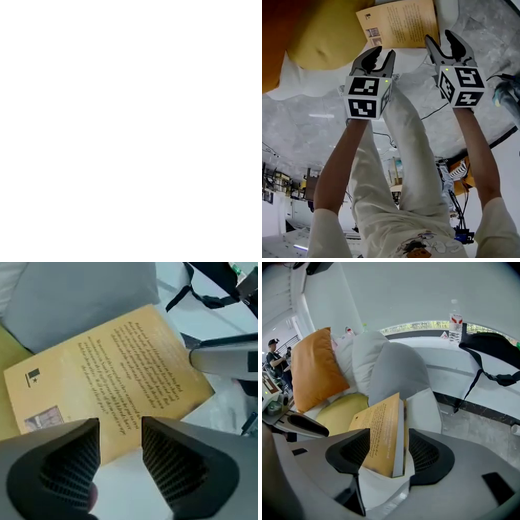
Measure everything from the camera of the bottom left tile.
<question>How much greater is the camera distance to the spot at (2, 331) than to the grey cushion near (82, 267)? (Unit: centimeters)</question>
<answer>3.1 centimetres</answer>
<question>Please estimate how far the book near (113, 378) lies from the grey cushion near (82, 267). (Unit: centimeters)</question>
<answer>18.3 centimetres</answer>
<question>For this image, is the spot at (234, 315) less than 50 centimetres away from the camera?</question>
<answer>nope</answer>
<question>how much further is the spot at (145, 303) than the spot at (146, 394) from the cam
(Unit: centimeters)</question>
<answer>5.8 centimetres</answer>
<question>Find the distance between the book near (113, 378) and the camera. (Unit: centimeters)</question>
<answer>19.6 centimetres</answer>
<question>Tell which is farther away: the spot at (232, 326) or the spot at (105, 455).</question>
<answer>the spot at (232, 326)</answer>
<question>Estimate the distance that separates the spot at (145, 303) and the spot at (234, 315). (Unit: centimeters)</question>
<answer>68.2 centimetres</answer>
